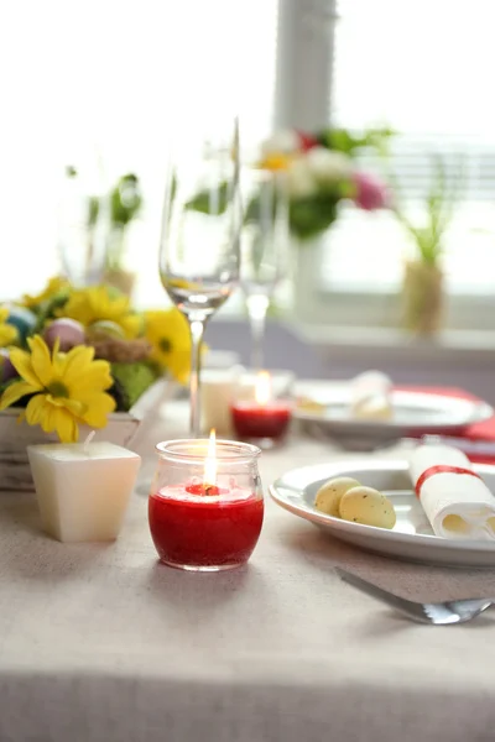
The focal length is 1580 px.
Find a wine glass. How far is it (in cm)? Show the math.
Location: (202, 241)
Edge pixels: (192, 434), (212, 137)
Size in pixels = √((212 − 192)² + (434 − 137)²) = 298 px
Real size ≈ 21.5 cm
Depth = focal length × real size ÷ size in pixels = 1580 × 21.5 ÷ 298 = 114.0 cm
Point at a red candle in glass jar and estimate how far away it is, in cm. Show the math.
Location: (206, 521)
Edge pixels: (151, 531), (262, 511)
Size in pixels = √((262 − 151)² + (531 − 511)²) = 113 px
Real size ≈ 7.1 cm
Depth = focal length × real size ÷ size in pixels = 1580 × 7.1 ÷ 113 = 99.3 cm
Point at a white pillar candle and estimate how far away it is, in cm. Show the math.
Location: (83, 489)
Edge pixels: (31, 469), (126, 505)
Size in pixels = √((126 − 31)² + (505 − 469)²) = 102 px
Real size ≈ 6.7 cm
Depth = focal length × real size ÷ size in pixels = 1580 × 6.7 ÷ 102 = 103.8 cm
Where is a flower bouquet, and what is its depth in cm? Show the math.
Location: (324, 174)
Edge pixels: (258, 165), (384, 183)
Size in pixels = √((384 − 258)² + (183 − 165)²) = 127 px
Real size ≈ 20.4 cm
Depth = focal length × real size ÷ size in pixels = 1580 × 20.4 ÷ 127 = 253.8 cm
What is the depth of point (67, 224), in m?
1.490
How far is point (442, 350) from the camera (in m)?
2.634
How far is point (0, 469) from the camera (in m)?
1.157
